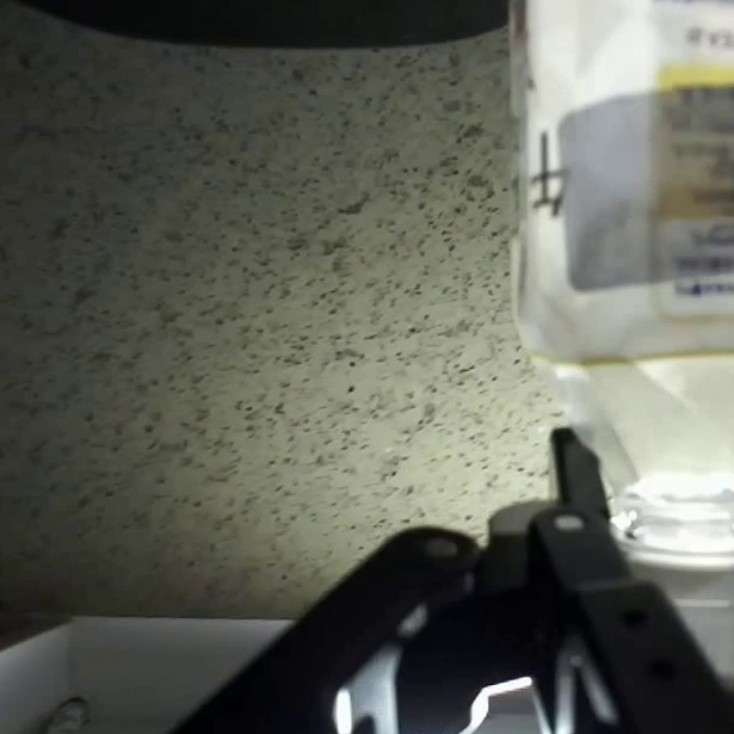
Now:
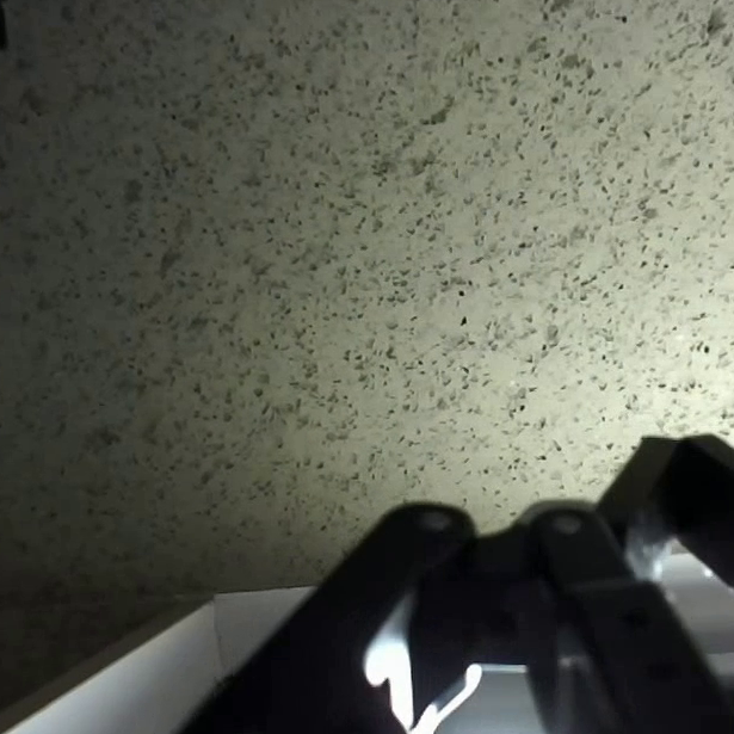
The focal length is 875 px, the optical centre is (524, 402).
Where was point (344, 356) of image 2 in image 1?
[235, 405]
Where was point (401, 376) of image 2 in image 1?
[286, 431]
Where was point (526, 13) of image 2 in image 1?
[443, 134]
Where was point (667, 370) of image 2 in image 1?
[527, 456]
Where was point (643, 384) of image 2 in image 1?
[504, 466]
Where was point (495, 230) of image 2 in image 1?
[390, 313]
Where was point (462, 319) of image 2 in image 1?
[350, 387]
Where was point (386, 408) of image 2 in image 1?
[268, 458]
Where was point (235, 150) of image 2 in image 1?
[164, 207]
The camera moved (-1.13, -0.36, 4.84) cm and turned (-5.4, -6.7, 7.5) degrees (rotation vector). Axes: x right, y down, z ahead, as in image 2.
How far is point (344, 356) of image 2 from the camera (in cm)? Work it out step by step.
Same point in image 1: (235, 405)
Lens distortion: small
With the camera's turn undone = (235, 405) rotated by (5.4, 6.7, -7.5) degrees = (341, 354)
Disparity in x = 341 - 344 = -3 px, too small to triangulate
Estimated depth ≈ 41.1 cm
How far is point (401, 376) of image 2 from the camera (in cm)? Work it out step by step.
Same point in image 1: (286, 431)
Lens distortion: small
With the camera's turn undone = (286, 431) rotated by (5.4, 6.7, -7.5) degrees = (393, 372)
Disparity in x = 393 - 401 = -8 px, too small to triangulate
Estimated depth ≈ 40.9 cm
